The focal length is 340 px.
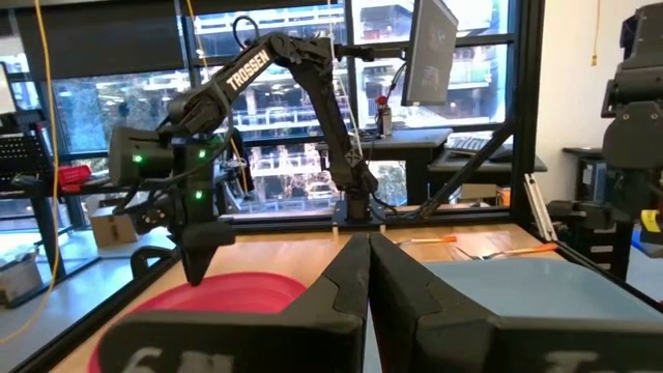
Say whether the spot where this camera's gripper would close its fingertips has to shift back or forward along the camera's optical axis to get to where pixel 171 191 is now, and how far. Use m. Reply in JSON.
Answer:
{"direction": "forward", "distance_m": 0.343}

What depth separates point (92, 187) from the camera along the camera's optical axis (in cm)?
168.1

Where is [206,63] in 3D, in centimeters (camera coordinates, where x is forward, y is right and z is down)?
(283.1, -108.6, -107.1)

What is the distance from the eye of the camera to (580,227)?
74.0 cm

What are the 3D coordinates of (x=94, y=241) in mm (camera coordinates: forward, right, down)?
(2612, -1887, 409)

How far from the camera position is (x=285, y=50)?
0.567 m

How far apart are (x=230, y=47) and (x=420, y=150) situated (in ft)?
7.940

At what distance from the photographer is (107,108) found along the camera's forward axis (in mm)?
3003

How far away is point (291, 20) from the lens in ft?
9.467

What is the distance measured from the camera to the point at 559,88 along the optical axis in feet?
8.053

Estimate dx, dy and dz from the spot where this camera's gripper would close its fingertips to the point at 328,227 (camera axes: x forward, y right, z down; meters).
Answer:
(0.674, -0.023, 0.068)

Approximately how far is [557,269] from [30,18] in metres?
3.801

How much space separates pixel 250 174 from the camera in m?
2.514

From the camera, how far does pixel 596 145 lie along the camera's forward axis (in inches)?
99.19

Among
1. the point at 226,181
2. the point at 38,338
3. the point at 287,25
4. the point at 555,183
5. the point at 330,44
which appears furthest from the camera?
the point at 287,25

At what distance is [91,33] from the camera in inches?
109.26

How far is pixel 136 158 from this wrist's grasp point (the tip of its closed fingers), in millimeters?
406

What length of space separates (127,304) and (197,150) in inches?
10.29

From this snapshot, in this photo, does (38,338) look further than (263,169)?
No

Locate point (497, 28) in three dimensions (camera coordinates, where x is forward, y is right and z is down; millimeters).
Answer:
(2763, 1357, -1343)

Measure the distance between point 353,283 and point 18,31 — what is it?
12.625 feet

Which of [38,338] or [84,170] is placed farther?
[84,170]

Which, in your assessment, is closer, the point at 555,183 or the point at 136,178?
the point at 136,178

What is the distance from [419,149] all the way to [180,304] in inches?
33.88

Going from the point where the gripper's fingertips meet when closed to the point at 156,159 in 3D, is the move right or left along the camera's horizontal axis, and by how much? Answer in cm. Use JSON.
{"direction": "left", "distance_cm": 24.2}

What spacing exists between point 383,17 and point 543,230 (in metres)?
2.714

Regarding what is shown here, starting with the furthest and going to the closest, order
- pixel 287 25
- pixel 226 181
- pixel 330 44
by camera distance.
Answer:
1. pixel 287 25
2. pixel 226 181
3. pixel 330 44
